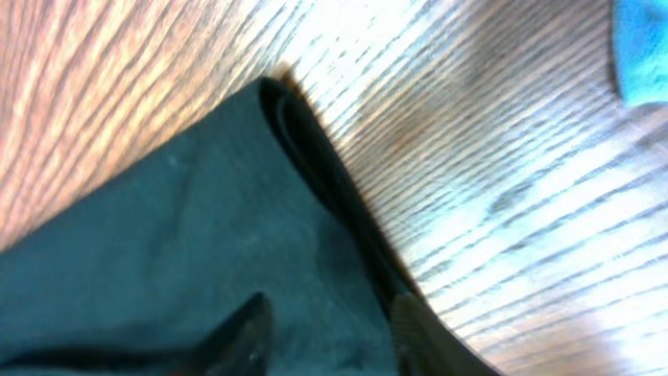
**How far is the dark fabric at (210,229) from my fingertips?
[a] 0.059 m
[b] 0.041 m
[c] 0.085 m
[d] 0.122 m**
[c] 0.085 m

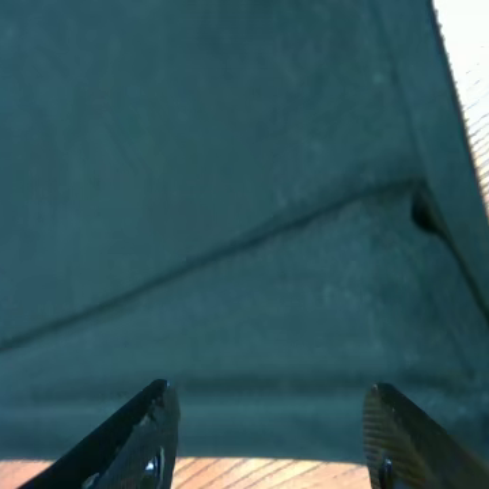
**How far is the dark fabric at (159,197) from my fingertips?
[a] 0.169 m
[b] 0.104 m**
[a] 0.169 m

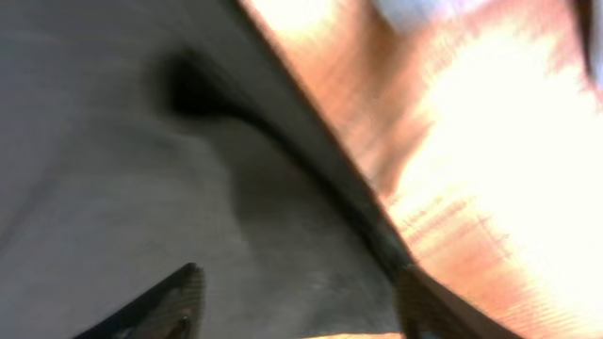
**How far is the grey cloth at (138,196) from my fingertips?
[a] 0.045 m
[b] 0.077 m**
[b] 0.077 m

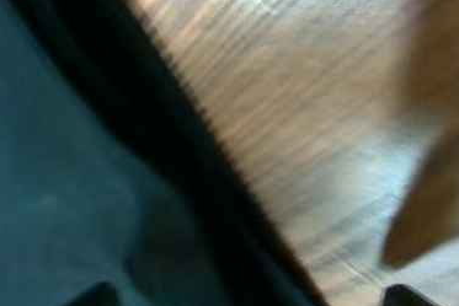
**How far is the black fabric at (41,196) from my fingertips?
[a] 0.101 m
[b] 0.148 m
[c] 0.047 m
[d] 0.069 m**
[d] 0.069 m

